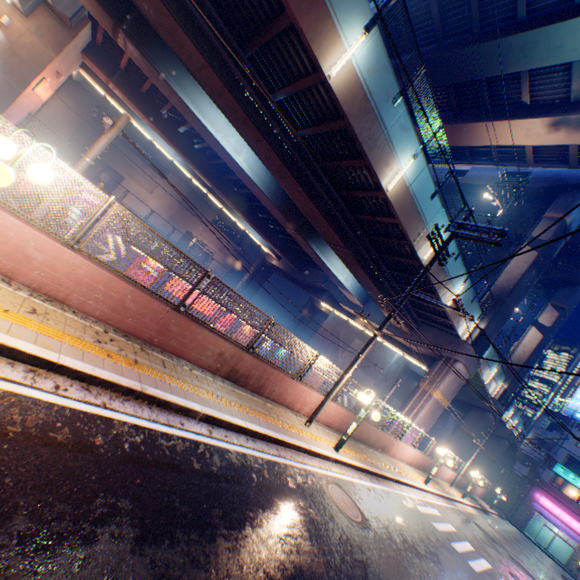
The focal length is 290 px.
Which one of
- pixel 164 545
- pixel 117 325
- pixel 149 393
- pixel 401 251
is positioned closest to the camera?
pixel 164 545

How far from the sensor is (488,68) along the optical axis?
18672 millimetres

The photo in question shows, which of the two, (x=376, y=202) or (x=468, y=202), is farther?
(x=468, y=202)

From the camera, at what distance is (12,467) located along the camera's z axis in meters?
2.85

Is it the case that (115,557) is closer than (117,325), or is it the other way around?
(115,557)

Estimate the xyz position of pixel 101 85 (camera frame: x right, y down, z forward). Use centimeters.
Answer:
(-1648, -1783, 2530)

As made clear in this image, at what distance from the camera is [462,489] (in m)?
28.2

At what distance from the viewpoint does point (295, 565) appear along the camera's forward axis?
437 centimetres

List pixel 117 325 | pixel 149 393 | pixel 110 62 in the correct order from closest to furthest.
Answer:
pixel 149 393 < pixel 117 325 < pixel 110 62

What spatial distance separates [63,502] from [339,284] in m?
25.1

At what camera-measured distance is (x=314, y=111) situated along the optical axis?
11.5 meters

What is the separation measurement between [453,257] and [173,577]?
60.4ft

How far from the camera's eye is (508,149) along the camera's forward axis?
24000mm

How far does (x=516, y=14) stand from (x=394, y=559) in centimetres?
2650

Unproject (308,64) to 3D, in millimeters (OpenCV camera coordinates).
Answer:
(625, -7578, 9758)

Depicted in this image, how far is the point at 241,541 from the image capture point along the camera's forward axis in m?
4.04

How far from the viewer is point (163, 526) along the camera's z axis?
11.2 ft

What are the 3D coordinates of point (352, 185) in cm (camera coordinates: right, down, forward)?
(305, -514, 1425)

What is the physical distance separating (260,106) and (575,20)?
55.4 feet

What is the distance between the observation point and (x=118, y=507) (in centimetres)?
323

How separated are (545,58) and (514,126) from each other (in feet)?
15.2

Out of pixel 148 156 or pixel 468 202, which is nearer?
pixel 468 202

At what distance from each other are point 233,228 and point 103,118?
2349 cm
